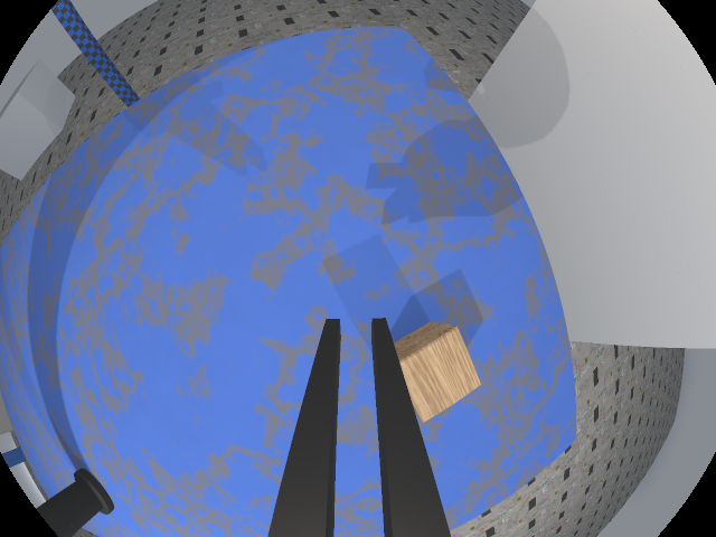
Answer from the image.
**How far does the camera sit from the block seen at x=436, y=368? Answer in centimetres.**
16 centimetres

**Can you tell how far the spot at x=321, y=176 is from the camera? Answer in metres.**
0.23 metres

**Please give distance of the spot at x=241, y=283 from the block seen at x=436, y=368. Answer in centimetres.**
17 centimetres

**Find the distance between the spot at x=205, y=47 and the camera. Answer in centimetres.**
96 centimetres

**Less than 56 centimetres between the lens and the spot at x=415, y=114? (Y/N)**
Y

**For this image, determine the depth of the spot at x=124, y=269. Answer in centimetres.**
19 centimetres

